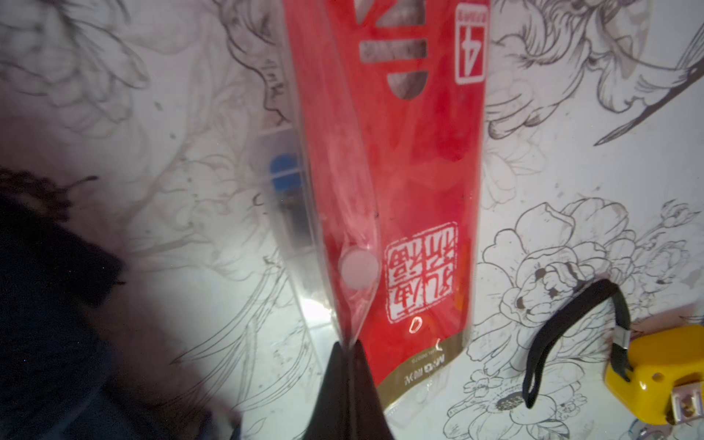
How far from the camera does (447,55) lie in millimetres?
92

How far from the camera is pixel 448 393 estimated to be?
159mm

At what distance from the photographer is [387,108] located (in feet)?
0.29

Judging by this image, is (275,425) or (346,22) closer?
(346,22)

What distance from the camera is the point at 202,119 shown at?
9.7cm

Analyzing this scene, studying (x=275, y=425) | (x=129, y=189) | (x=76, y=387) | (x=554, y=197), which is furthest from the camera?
(x=275, y=425)

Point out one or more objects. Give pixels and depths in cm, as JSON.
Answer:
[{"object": "red packet", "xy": [400, 171], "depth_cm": 9.5}]

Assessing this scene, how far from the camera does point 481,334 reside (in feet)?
0.48

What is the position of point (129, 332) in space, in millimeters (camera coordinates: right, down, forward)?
(-106, 54, 121)

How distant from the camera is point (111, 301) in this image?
0.12m

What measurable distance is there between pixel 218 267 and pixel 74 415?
0.189ft

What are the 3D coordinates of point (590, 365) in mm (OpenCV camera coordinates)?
(164, 94, 165)

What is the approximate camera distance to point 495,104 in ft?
0.35

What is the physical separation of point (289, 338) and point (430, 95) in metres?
0.13

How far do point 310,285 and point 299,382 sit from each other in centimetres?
6.1

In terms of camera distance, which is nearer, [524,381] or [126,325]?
[126,325]

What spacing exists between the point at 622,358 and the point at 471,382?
8.8 centimetres

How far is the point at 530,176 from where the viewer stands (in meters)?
0.12
